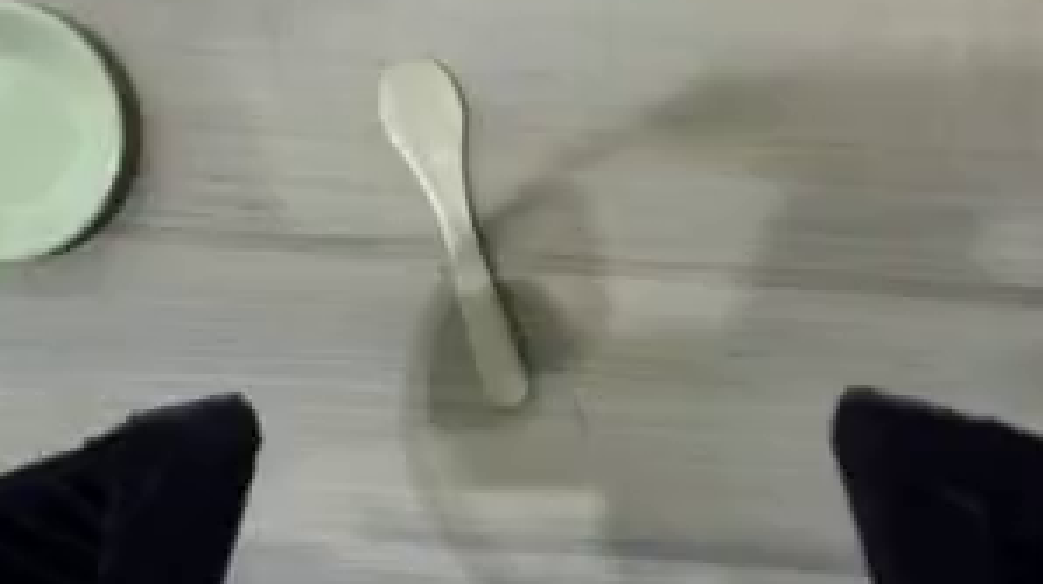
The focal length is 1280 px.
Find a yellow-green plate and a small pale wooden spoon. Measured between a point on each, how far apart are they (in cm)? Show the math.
Yellow-green plate: at (1, 145), depth ≈ 39.8 cm
Small pale wooden spoon: at (421, 103), depth ≈ 39.1 cm
Offset in the image plane ≈ 13.2 cm
Depth offset = 39.8 - 39.1 = 0.7 cm
Distance = sqrt(offset in the image plane^2 + depth offset^2) = sqrt(13.2^2 + 0.7^2) = 13.2 cm
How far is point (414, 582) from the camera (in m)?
0.411
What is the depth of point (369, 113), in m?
0.395
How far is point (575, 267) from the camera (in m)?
0.397
